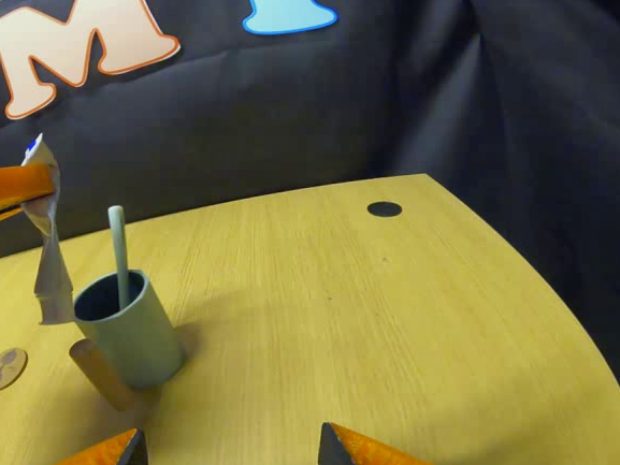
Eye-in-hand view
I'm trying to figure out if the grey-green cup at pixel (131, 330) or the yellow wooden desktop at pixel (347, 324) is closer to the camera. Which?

The grey-green cup is closer to the camera.

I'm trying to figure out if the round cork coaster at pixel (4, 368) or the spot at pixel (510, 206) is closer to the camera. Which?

The round cork coaster at pixel (4, 368) is closer to the camera.

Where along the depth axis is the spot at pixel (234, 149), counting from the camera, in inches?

Somewhere near 23.7 inches.

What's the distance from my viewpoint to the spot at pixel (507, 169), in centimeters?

The depth is 68.2 centimeters.

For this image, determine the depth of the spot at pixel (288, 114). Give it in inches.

Somewhere near 23.2 inches.

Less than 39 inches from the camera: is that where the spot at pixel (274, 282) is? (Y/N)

Y

